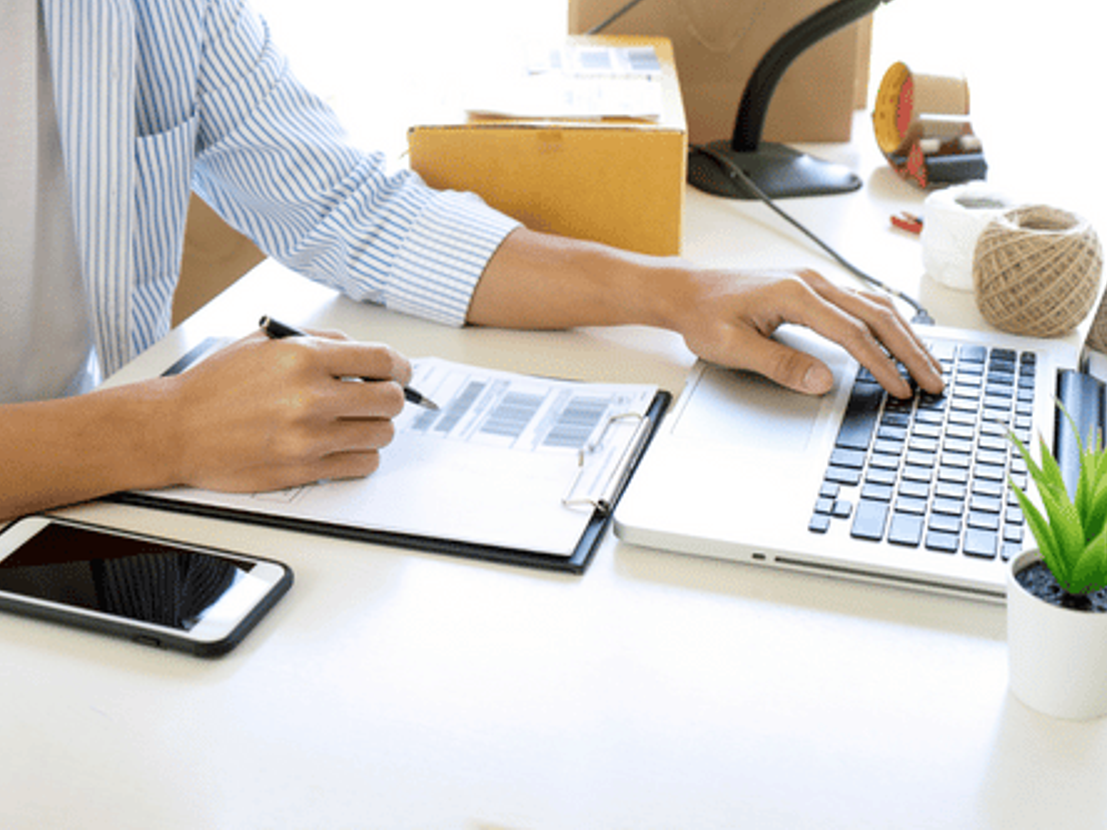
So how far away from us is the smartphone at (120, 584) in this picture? Approximately 0.880 m.
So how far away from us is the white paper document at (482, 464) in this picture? Approximately 0.972 m.
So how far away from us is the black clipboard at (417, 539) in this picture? Approximately 0.918 m.
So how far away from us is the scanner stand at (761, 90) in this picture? Approximately 1.419 m.
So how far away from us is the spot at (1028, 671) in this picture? Approximately 0.817 m.
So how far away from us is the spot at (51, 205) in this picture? Approximately 1.219 m.
